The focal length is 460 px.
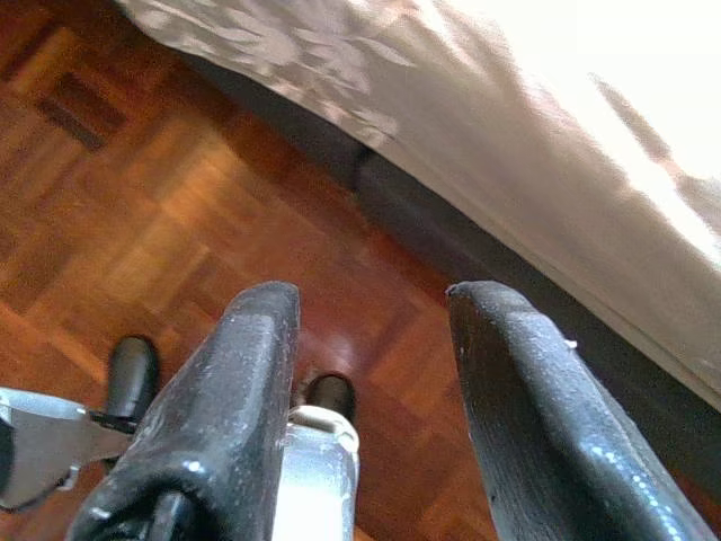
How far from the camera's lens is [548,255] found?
1.356 feet

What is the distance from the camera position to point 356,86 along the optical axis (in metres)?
0.386

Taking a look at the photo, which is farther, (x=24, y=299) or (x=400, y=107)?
(x=24, y=299)

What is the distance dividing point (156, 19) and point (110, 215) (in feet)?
1.165

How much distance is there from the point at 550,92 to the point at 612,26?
0.175ft

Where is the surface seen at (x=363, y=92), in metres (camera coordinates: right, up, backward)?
(0.005, 0.151, -0.390)

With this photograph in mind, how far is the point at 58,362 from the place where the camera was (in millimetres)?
672

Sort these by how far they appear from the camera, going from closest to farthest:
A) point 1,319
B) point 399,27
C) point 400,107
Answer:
1. point 399,27
2. point 400,107
3. point 1,319

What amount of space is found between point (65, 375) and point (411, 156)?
0.607 meters

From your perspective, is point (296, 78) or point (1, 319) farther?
point (1, 319)

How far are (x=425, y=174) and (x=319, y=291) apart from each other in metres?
0.315

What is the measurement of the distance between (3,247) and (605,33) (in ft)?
2.647

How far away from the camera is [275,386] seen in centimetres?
6.5

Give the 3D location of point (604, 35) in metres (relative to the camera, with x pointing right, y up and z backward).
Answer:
(0.156, 0.146, -0.281)

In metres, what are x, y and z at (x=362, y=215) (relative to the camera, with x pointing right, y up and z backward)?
(0.007, 0.079, -0.701)

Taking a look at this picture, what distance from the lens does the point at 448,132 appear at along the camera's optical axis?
35.4 centimetres

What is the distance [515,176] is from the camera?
34.3 centimetres

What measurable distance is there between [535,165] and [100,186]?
0.643 m

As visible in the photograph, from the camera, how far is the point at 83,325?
677mm

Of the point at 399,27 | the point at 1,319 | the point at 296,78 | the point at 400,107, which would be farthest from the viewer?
the point at 1,319

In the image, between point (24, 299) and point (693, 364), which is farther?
point (24, 299)

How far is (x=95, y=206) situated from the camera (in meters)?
0.690

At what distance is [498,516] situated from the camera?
74 mm
